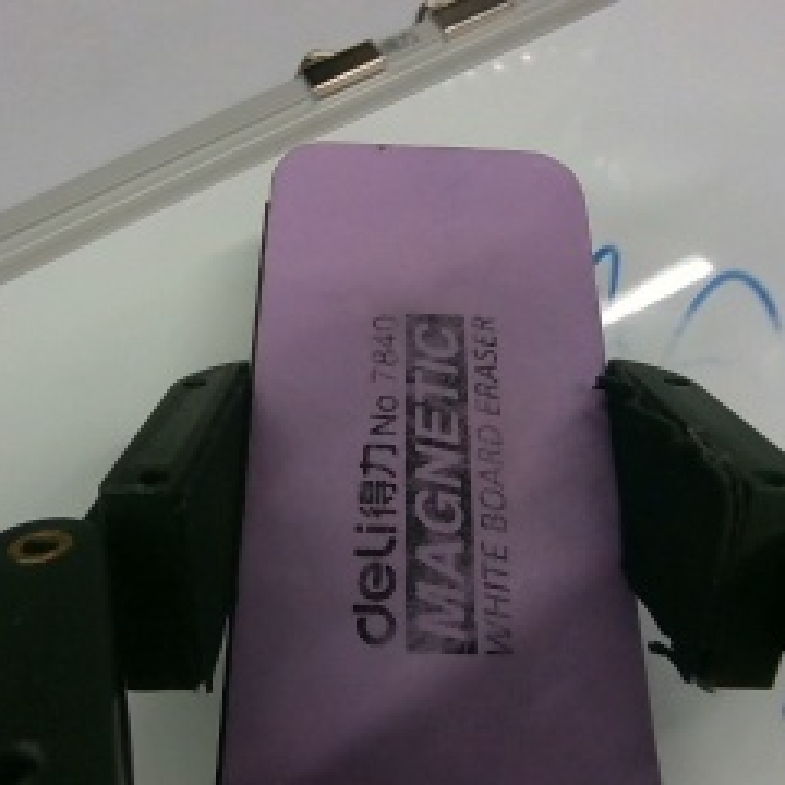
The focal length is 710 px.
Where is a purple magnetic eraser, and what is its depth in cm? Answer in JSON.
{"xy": [439, 655], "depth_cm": 7.7}
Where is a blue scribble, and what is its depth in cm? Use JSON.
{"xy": [734, 276], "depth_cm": 13.5}
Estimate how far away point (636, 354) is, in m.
0.13
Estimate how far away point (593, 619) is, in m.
0.08
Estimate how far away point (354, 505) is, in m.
0.08
